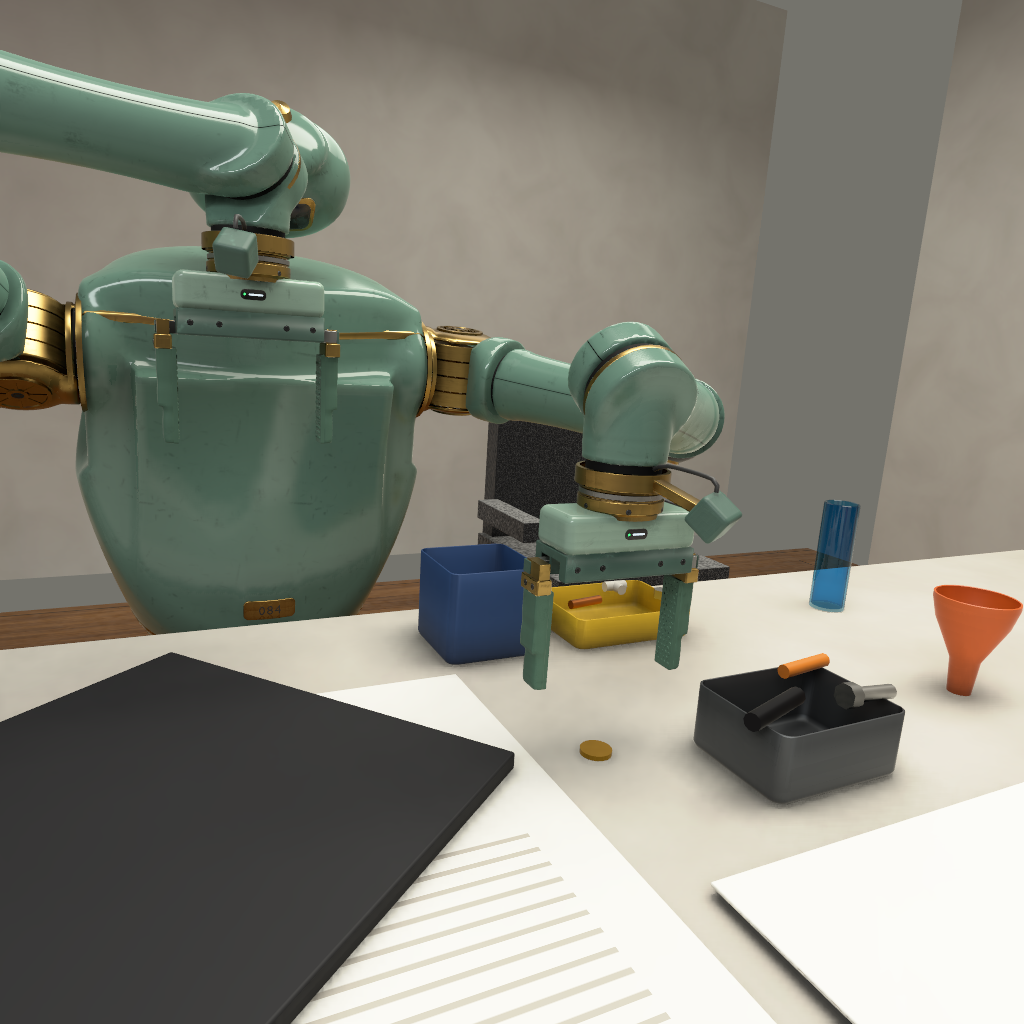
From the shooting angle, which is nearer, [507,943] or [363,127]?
[507,943]

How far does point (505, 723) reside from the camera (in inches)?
25.35

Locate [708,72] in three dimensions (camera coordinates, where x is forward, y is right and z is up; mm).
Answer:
(4100, 1059, 2368)

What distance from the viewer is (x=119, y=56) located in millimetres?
2960

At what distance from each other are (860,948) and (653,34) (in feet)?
14.606

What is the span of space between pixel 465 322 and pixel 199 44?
1575 millimetres

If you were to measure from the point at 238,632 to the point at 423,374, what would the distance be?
363 mm

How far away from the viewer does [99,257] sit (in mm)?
3075

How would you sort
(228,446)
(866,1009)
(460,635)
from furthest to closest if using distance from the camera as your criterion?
(228,446) > (460,635) > (866,1009)

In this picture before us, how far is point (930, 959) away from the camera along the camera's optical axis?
402mm

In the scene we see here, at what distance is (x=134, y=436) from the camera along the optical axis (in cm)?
81.2

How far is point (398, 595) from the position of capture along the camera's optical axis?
3.297 metres

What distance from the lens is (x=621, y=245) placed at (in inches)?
161.35

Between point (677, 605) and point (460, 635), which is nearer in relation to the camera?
point (677, 605)

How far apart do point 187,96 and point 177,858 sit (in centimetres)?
344.4

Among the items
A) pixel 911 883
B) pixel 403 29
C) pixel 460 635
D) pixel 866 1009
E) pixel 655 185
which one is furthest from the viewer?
pixel 655 185

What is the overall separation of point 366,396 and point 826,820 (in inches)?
24.61

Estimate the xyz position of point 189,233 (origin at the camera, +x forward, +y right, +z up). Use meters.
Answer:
(3.196, -1.354, 1.170)

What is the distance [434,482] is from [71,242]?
186.6cm

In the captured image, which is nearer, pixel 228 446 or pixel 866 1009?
pixel 866 1009

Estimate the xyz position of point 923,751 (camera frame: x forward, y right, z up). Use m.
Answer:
(0.642, 0.347, -0.202)

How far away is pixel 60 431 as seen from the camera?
10.328 feet

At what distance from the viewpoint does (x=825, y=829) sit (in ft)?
1.722
